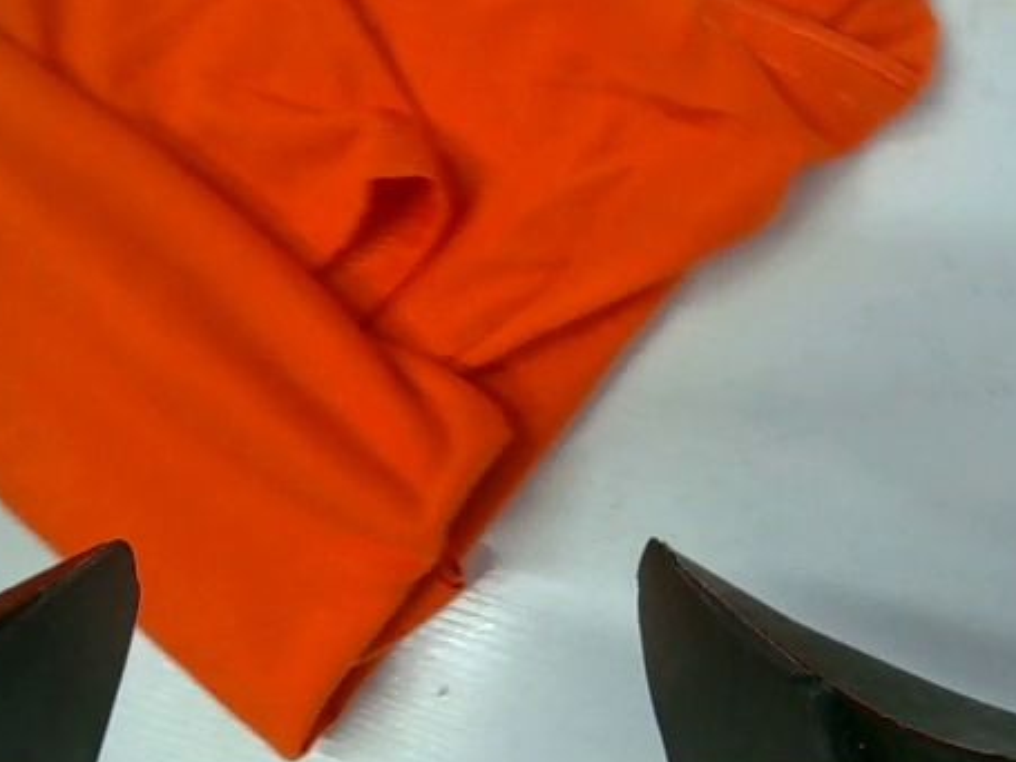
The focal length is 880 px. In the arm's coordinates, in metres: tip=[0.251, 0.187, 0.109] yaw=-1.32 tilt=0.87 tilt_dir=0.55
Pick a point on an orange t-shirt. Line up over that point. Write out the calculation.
Orange t-shirt: at (248, 240)
Spot straight below the gripper: (520, 504)
Gap right in the picture: about -0.069 m
Gap up in the picture: about 0.072 m
Picture right, in the arm's axes = (cos(yaw), sin(yaw)) = (cos(-1.32), sin(-1.32)) = (0.248, -0.969)
Picture up, in the arm's axes = (-sin(yaw), cos(yaw)) = (0.969, 0.248)
Move = gap right * picture right + gap up * picture up = -0.069 * (0.248, -0.969) + 0.072 * (0.969, 0.248) = (0.053, 0.085) m
New position = tip + move = (0.251, 0.187) + (0.053, 0.085) = (0.304, 0.272) m
Length of the move = sqrt(0.053^2 + 0.085^2) = 0.100 m
Lined up before the move (within 0.02 m)? 0.100 >= 0.02, so no
